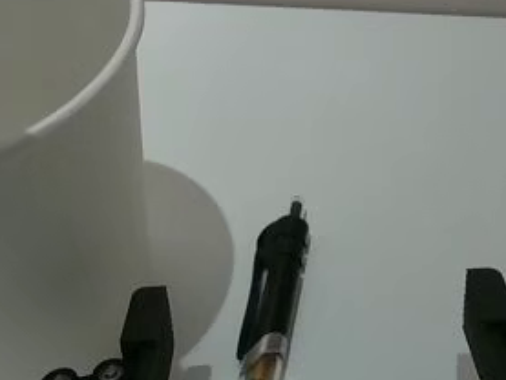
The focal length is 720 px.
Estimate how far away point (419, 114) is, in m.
0.29
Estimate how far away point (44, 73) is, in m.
0.20
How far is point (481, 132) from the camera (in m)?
0.28
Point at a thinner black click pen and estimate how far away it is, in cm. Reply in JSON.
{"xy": [263, 335], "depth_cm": 20.8}
